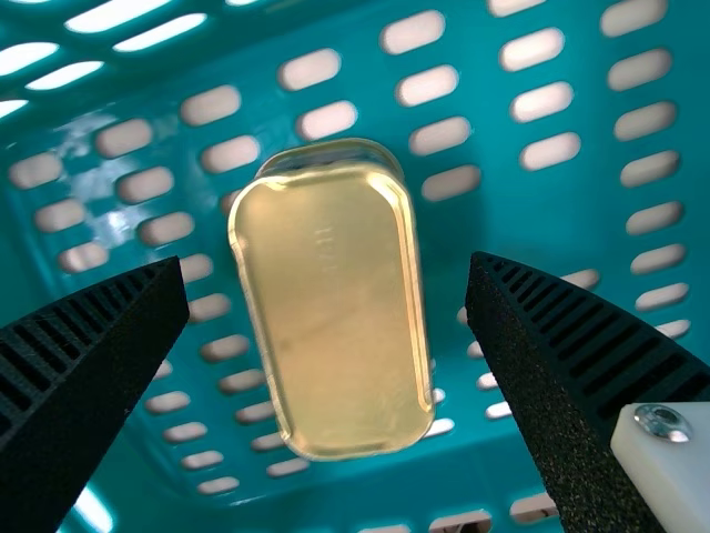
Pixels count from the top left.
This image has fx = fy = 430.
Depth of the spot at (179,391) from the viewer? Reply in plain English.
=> Roughly 19.5 centimetres from the viewpoint.
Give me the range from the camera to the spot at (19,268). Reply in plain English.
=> 17.2 centimetres or so.
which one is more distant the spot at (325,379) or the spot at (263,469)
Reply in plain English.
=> It's the spot at (263,469).
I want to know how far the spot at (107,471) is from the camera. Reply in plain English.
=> I'd estimate 18.9 centimetres.
